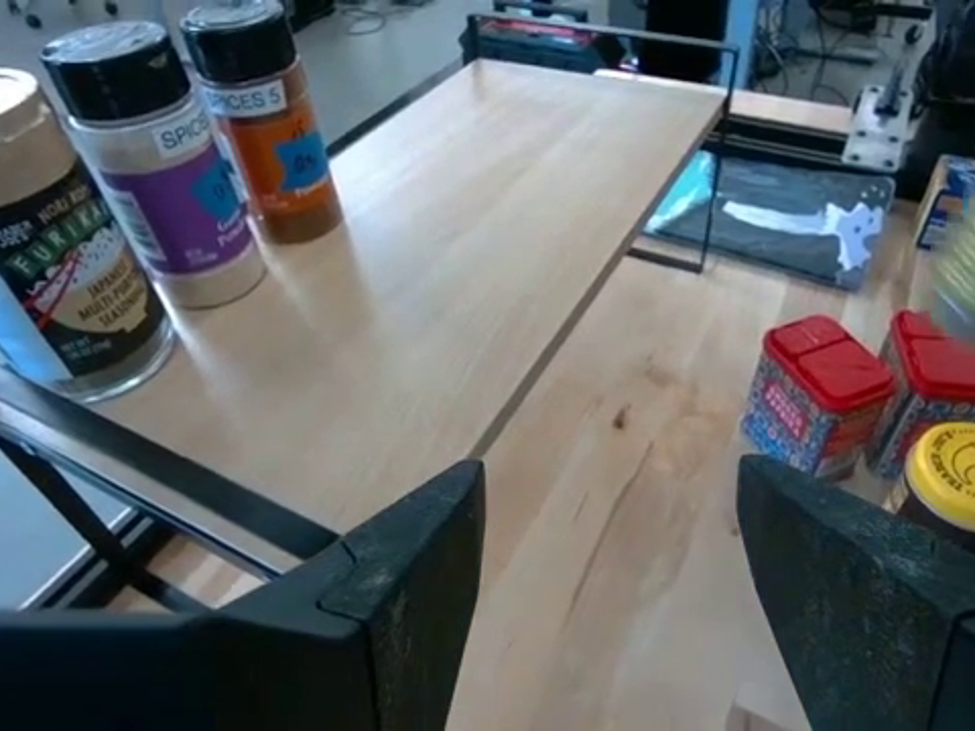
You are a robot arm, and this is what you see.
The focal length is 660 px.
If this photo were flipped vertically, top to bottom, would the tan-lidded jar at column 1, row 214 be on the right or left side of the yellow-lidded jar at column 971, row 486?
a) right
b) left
b

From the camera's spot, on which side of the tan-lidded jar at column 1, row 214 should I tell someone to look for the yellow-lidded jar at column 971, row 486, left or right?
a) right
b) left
a

